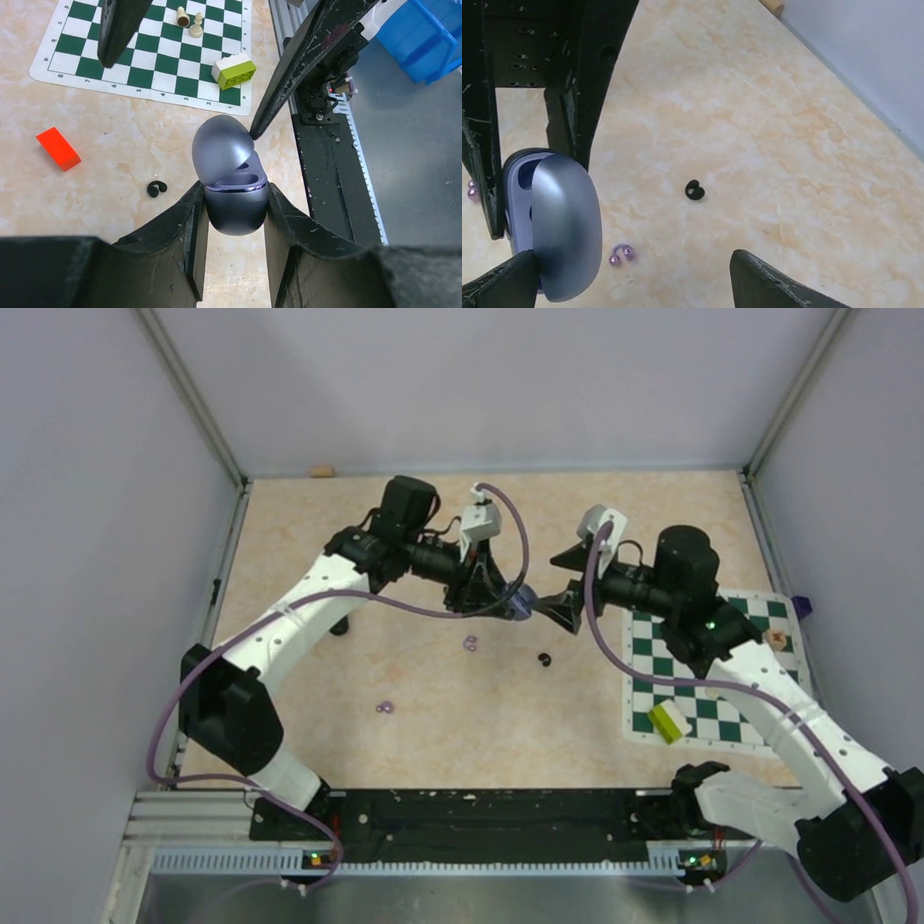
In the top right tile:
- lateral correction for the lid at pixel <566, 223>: Left
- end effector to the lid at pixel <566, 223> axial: 0.2 in
